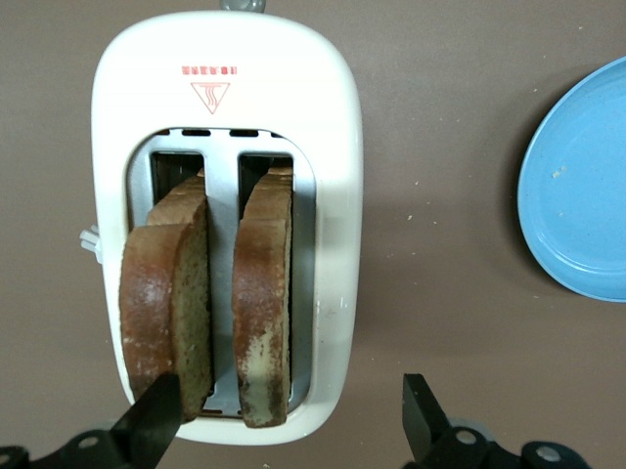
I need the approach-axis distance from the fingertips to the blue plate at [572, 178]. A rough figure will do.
around 16 cm

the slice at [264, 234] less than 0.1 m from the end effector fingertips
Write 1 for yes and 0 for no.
1

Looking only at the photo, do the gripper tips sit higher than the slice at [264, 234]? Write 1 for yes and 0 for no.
0

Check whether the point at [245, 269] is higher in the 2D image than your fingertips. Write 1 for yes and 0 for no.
1

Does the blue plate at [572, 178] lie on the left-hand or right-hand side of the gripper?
right

